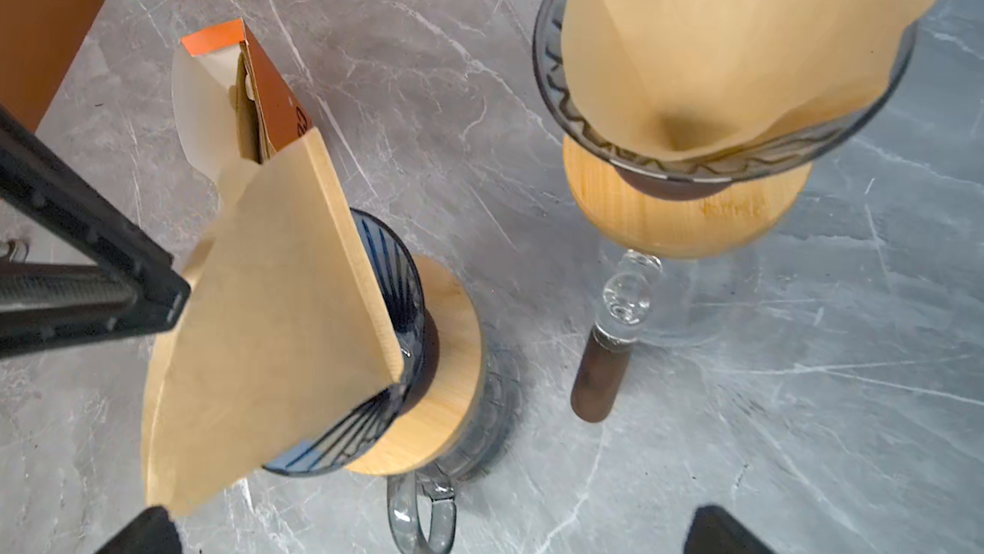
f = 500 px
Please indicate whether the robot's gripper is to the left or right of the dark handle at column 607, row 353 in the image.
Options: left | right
left
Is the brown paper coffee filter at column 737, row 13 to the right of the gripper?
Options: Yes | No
Yes
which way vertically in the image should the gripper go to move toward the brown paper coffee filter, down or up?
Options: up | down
up
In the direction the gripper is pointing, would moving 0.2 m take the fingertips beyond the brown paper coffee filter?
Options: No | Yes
Yes
